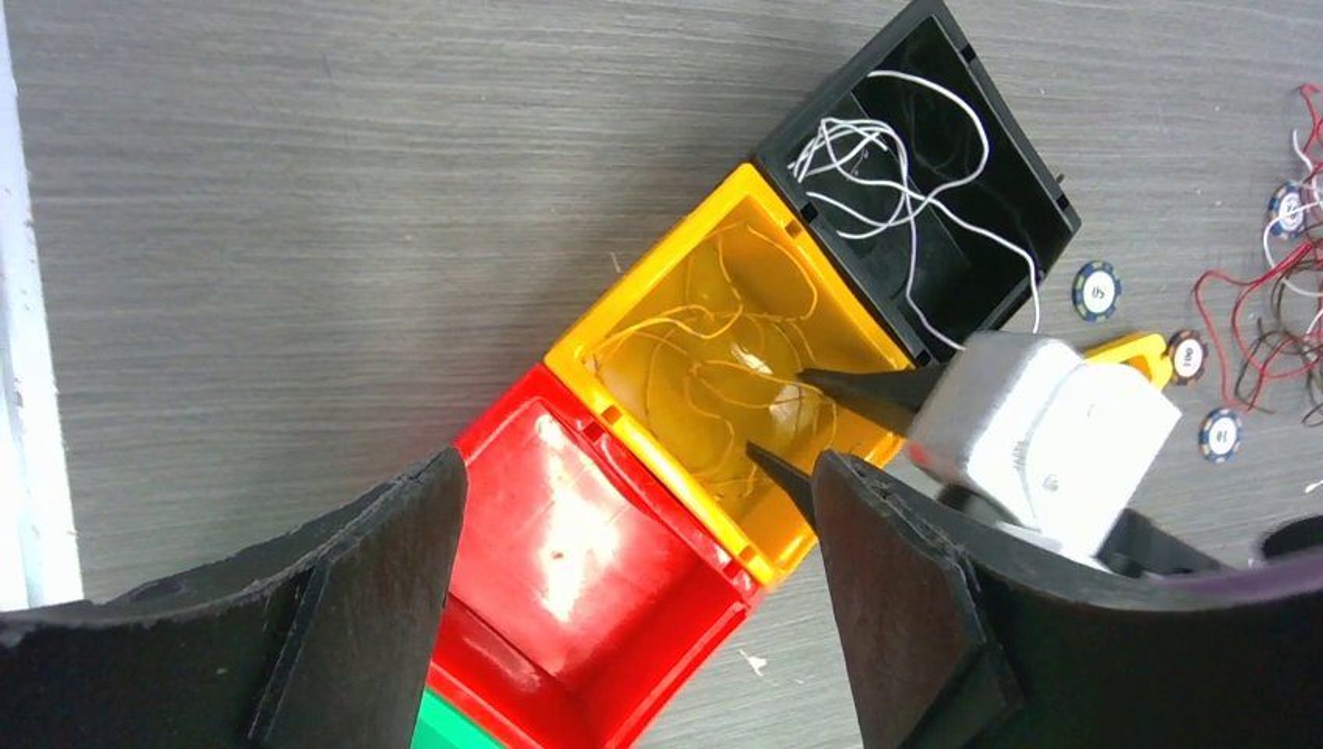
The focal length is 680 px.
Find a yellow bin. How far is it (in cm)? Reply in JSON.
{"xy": [732, 311], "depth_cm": 36.4}
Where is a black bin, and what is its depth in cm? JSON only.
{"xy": [971, 276], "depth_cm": 40.0}
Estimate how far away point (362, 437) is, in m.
0.319
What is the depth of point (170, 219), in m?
0.287
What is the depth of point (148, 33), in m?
0.278
